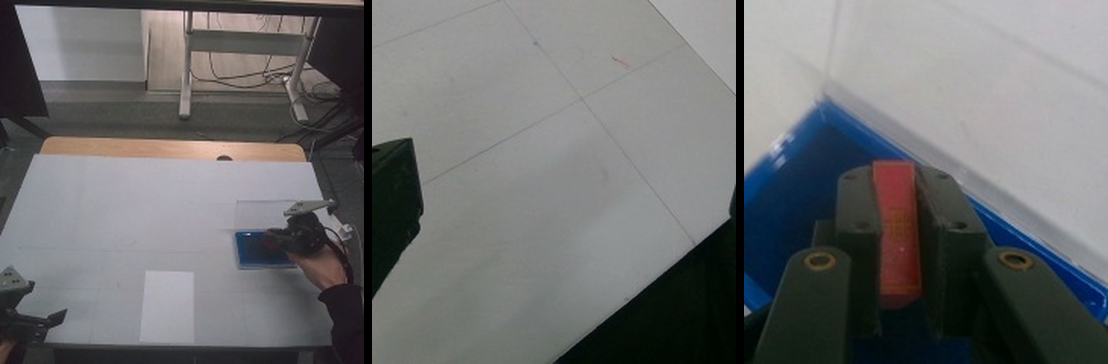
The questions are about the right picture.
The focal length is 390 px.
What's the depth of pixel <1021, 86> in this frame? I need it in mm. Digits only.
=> 197
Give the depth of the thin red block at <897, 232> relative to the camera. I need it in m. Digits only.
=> 0.094
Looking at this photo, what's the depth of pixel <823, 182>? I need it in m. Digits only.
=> 0.150
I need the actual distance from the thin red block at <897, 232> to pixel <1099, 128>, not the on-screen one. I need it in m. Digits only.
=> 0.133
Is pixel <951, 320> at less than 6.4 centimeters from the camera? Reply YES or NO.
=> NO
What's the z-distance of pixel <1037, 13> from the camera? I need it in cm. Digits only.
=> 21.9
